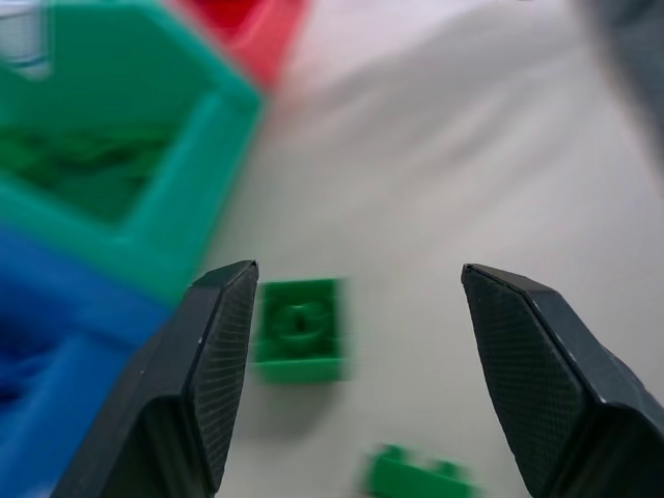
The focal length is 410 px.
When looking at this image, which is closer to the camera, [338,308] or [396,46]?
[338,308]

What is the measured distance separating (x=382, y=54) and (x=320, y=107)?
6.7 cm

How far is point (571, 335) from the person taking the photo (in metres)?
0.07

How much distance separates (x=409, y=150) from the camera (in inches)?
8.39

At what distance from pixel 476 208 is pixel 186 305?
146 mm

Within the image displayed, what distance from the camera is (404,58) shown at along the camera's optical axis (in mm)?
266

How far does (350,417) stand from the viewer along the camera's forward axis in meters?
0.13

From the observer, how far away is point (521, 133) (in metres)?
0.21

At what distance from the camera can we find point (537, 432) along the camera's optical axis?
0.07 meters

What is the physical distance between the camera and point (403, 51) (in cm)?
27.1

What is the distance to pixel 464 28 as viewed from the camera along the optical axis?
0.28 m

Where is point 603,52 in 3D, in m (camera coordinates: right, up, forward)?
(0.163, 0.119, 0.243)

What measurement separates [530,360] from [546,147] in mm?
165

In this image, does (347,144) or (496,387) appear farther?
(347,144)

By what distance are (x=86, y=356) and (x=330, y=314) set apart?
0.263 ft

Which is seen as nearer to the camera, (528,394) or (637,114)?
(528,394)

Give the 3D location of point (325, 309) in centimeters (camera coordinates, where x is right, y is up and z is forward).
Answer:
(-0.2, -2.2, 15.1)

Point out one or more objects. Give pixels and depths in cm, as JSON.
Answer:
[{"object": "square block", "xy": [301, 328], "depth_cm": 15.1}]
